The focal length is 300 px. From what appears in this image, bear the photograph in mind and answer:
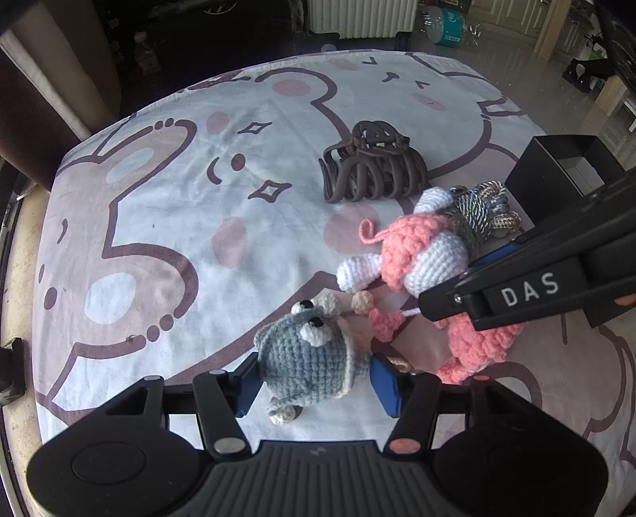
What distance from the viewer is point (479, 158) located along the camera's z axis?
0.261 metres

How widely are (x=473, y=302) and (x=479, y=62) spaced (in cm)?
119.5

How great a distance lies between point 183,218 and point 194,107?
0.183 meters

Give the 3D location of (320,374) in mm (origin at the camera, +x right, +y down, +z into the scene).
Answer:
(2, 39, 135)

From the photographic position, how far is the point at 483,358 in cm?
13.7

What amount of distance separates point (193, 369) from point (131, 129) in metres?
0.327

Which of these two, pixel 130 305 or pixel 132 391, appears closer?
pixel 132 391

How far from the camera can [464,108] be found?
30.3 centimetres

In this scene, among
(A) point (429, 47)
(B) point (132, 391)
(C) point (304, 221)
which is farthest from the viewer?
(A) point (429, 47)

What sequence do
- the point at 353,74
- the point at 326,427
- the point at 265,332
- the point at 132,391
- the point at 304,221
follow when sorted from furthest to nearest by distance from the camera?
the point at 353,74 > the point at 304,221 > the point at 326,427 > the point at 265,332 > the point at 132,391

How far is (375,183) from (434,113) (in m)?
0.180

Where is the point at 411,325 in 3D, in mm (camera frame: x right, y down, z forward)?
(64, 24, 192)

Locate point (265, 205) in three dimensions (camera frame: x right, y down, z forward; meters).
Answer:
(-0.042, -0.069, 0.232)

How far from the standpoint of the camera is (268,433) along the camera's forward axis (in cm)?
16.9

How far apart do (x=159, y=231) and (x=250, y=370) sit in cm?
17.0

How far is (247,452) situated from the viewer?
0.195 ft

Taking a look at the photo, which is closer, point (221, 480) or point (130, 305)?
point (221, 480)

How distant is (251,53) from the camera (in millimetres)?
551

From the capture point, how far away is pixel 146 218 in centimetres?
23.5

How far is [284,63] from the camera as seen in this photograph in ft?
1.066

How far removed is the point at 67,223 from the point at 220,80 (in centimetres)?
27.1

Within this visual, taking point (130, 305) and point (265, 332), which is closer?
point (265, 332)

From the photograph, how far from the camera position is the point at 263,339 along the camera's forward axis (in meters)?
0.142
